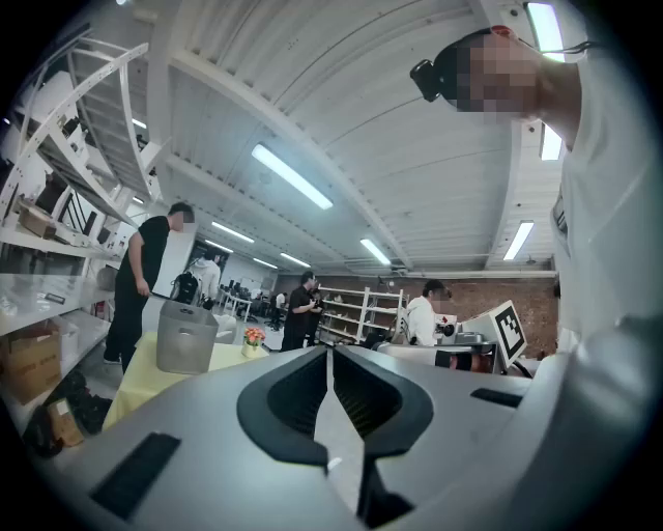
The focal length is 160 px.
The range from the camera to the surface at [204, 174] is 2.241 m.
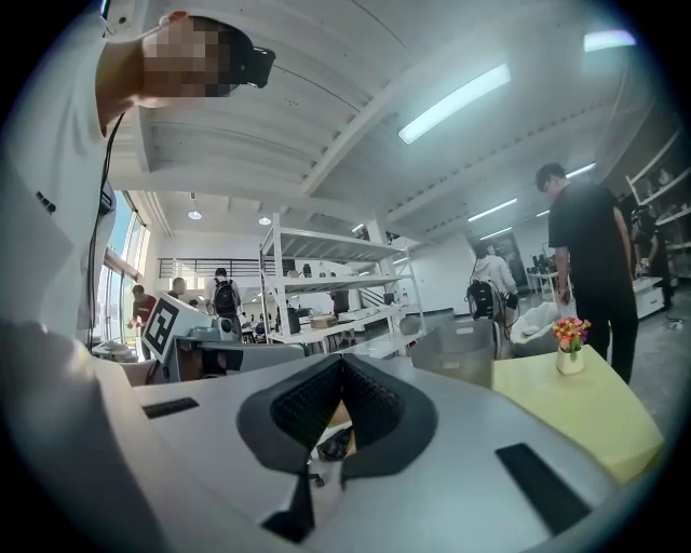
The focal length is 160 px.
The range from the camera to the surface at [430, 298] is 5.967 m.
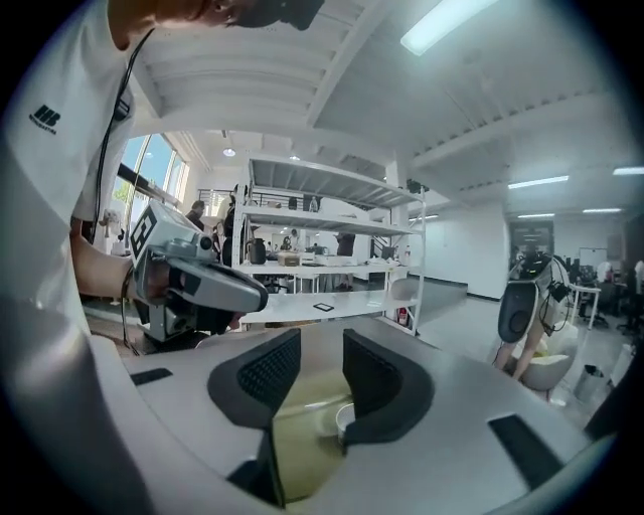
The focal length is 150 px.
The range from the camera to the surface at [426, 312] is 2.719 m.
